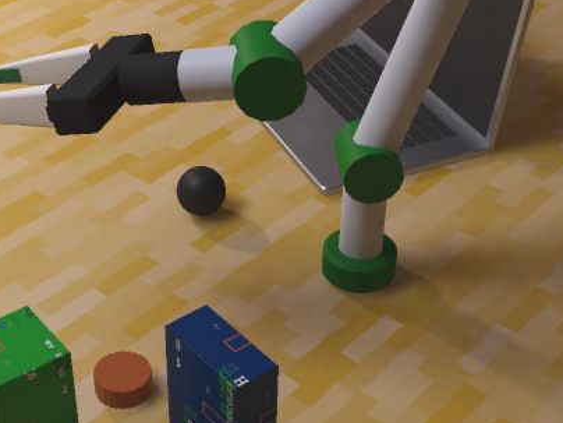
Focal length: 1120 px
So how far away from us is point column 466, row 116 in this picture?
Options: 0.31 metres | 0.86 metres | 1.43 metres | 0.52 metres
1.43 metres
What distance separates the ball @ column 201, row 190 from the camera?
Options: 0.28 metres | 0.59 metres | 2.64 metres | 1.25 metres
1.25 metres
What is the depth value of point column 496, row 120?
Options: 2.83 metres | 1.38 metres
1.38 metres
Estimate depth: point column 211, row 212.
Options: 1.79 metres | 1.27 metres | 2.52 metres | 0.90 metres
1.27 metres
